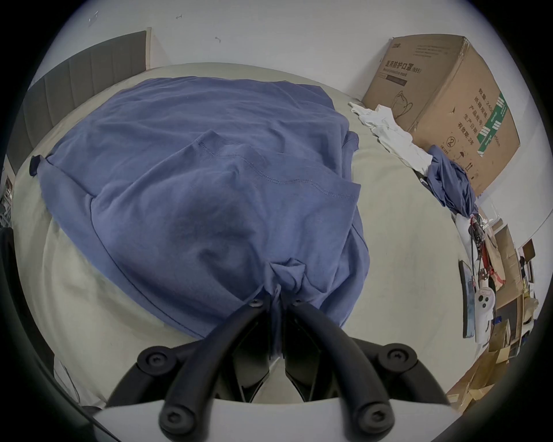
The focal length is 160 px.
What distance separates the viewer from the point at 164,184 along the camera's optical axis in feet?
0.397

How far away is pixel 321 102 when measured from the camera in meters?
0.311

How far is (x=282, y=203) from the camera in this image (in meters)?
0.132

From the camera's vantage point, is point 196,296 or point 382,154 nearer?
point 196,296

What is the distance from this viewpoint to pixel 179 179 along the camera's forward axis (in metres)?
0.126

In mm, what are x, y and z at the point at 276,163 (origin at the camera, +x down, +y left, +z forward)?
(-56, 0, 150)

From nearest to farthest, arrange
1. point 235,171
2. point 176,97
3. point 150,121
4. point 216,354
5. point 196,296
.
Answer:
1. point 216,354
2. point 196,296
3. point 235,171
4. point 150,121
5. point 176,97

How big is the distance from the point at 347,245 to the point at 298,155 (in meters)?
0.111

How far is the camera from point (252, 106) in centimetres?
22.7

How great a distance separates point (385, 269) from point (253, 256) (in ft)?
0.414

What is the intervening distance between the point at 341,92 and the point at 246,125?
82.6cm

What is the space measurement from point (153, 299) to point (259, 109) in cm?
28.0

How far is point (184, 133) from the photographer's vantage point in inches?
6.69

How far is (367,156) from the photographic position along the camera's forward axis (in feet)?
0.793

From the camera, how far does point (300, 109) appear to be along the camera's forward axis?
10.19 inches

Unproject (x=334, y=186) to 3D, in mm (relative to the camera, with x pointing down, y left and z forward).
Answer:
(-33, -53, 143)

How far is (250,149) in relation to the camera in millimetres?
150

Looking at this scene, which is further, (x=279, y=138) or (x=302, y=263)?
(x=279, y=138)

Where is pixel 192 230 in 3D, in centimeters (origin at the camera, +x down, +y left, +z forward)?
(0.7, 6.3, 11.1)

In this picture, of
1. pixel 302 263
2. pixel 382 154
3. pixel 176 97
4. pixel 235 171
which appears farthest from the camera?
pixel 382 154

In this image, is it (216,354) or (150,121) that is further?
(150,121)

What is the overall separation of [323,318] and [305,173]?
0.395 feet

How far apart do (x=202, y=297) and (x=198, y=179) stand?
0.093 meters
